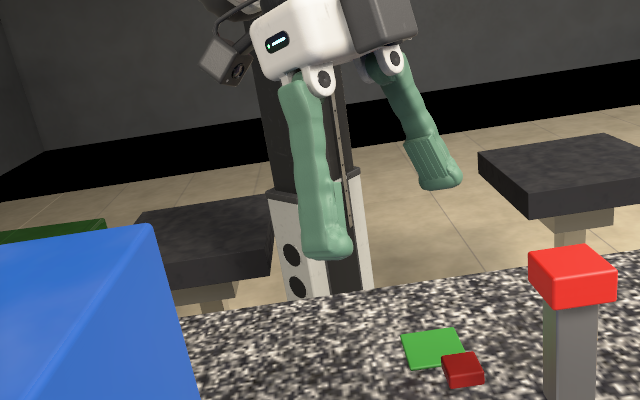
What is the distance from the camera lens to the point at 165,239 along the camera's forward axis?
1505 mm

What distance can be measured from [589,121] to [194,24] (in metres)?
4.494

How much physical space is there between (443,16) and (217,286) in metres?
5.825

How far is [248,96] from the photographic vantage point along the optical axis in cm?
672.8

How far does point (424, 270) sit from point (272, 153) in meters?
1.574

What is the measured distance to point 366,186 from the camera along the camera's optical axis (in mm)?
3733

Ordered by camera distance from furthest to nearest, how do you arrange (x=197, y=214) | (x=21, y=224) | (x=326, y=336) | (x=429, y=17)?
(x=429, y=17) > (x=21, y=224) > (x=197, y=214) > (x=326, y=336)

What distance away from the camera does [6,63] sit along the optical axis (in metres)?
6.308

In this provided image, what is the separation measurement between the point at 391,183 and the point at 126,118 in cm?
435.6

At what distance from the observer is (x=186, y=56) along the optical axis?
6.538 metres

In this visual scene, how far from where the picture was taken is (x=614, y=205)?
1.447 metres

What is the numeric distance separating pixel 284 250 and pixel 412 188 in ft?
8.170

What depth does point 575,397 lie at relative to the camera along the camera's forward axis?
0.343 metres

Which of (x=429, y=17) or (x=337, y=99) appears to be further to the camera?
(x=429, y=17)

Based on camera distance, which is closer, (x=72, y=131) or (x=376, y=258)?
(x=376, y=258)

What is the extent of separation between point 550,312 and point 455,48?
6756 mm

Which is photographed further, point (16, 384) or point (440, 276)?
point (440, 276)

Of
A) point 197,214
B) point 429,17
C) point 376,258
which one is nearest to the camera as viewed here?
point 197,214

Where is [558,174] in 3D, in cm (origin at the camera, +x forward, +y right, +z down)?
(152.4, 68.3, -7.3)

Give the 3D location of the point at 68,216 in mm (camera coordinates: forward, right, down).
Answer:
(4108, -1942, 127)

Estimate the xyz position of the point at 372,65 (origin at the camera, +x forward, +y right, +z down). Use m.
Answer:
(0.323, 0.032, -0.082)

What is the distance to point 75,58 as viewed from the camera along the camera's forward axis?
6502 mm

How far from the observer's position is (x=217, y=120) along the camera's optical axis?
6818mm
